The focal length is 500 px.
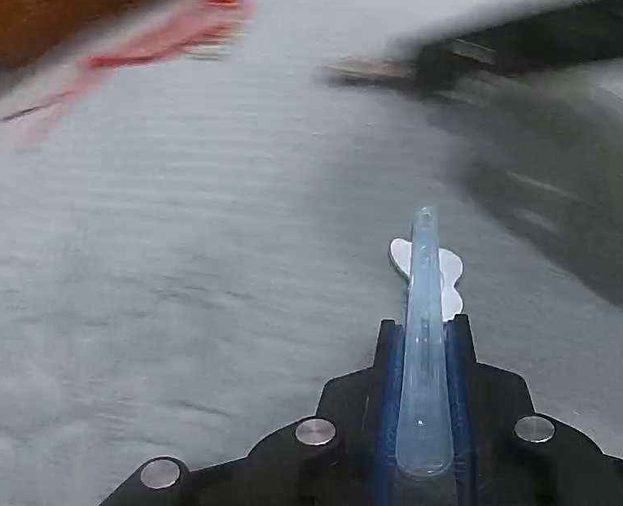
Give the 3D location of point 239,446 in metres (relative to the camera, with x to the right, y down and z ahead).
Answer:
(-0.020, 0.048, 0.119)

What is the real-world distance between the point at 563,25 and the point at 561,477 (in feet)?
0.28

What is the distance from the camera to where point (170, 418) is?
125mm

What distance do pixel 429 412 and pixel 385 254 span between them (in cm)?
5.4

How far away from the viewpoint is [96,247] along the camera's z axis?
0.517 feet

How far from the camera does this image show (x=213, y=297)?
0.14m

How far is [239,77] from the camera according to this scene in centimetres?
19.8

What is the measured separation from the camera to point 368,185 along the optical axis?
15.8 cm

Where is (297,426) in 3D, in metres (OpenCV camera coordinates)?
(-0.003, 0.028, 0.079)

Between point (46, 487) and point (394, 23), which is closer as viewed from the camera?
point (46, 487)

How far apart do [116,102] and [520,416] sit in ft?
0.65

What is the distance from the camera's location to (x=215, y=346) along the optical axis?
0.14 m

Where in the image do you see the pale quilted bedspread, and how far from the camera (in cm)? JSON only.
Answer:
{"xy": [142, 284], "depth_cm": 14.8}

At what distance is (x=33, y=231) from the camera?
16.6 centimetres

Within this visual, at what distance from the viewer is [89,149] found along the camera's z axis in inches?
7.33

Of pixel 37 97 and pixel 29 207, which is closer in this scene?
pixel 29 207

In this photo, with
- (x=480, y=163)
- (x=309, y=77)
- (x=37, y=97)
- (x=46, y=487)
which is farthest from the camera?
(x=37, y=97)

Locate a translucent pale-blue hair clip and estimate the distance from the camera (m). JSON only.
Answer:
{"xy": [424, 315], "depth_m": 0.120}

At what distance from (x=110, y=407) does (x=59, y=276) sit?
0.05 meters
